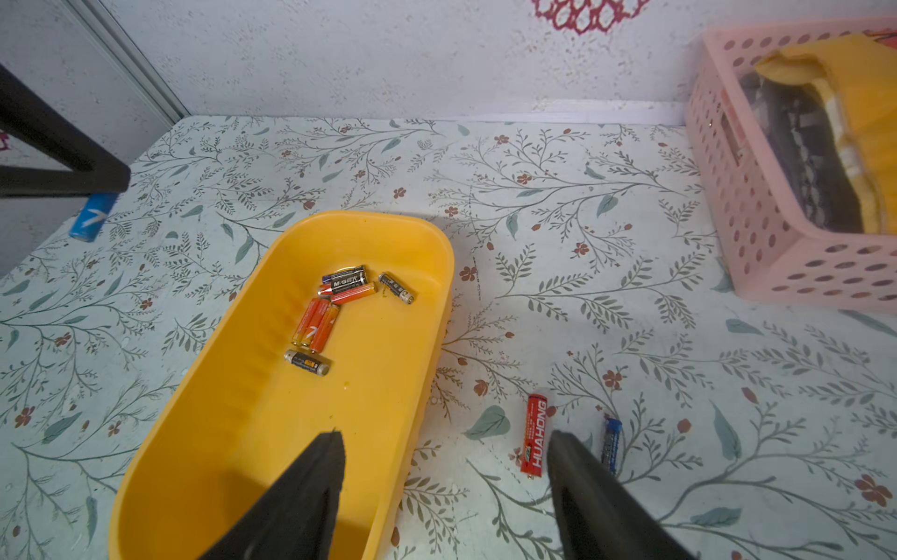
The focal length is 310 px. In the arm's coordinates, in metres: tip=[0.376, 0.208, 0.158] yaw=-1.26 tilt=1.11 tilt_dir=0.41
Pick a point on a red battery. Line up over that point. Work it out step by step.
Red battery: pixel (537, 405)
Going straight down, the gripper lands at: (485, 493)
Offset right in the picture ≈ 0.041 m
Offset up in the picture ≈ 0.048 m
Picture right, in the arm's axes = (cos(yaw), sin(yaw)) = (cos(-1.26), sin(-1.26)) = (0.306, -0.952)
Picture up, in the arm's axes = (-sin(yaw), cos(yaw)) = (0.952, 0.306)
Move = offset right · picture right + offset up · picture up = 0.041 · (0.306, -0.952) + 0.048 · (0.952, 0.306) = (0.058, -0.024) m
New position = tip + move = (0.376, 0.208) + (0.058, -0.024) = (0.434, 0.184) m
Length of the move = √(0.058² + (-0.024)²) = 0.063 m
Lined up to begin with (within 0.02 m)? 0.063 ≥ 0.02, so no
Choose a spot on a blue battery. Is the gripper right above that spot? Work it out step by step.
Blue battery: pixel (95, 213)
Going straight down, the gripper lands at: (485, 493)
Offset right in the picture ≈ -0.194 m
Offset up in the picture ≈ 0.110 m
Picture right, in the arm's axes = (cos(yaw), sin(yaw)) = (cos(-1.26), sin(-1.26)) = (0.306, -0.952)
Picture up, in the arm's axes = (-sin(yaw), cos(yaw)) = (0.952, 0.306)
Move = offset right · picture right + offset up · picture up = -0.194 · (0.306, -0.952) + 0.110 · (0.952, 0.306) = (0.045, 0.218) m
New position = tip + move = (0.376, 0.208) + (0.045, 0.218) = (0.421, 0.426) m
Length of the move = √(0.045² + 0.218²) = 0.223 m
Lined up (within 0.02 m)? 0.223 ≥ 0.02, so no
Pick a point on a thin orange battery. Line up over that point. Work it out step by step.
Thin orange battery: pixel (322, 335)
Going straight down, the gripper lands at: (485, 493)
Offset right in the picture ≈ -0.138 m
Offset up in the picture ≈ 0.110 m
Picture right, in the arm's axes = (cos(yaw), sin(yaw)) = (cos(-1.26), sin(-1.26)) = (0.306, -0.952)
Picture up, in the arm's axes = (-sin(yaw), cos(yaw)) = (0.952, 0.306)
Move = offset right · picture right + offset up · picture up = -0.138 · (0.306, -0.952) + 0.110 · (0.952, 0.306) = (0.062, 0.165) m
New position = tip + move = (0.376, 0.208) + (0.062, 0.165) = (0.438, 0.373) m
Length of the move = √(0.062² + 0.165²) = 0.176 m
Lined up to begin with (within 0.02 m)? 0.176 ≥ 0.02, so no
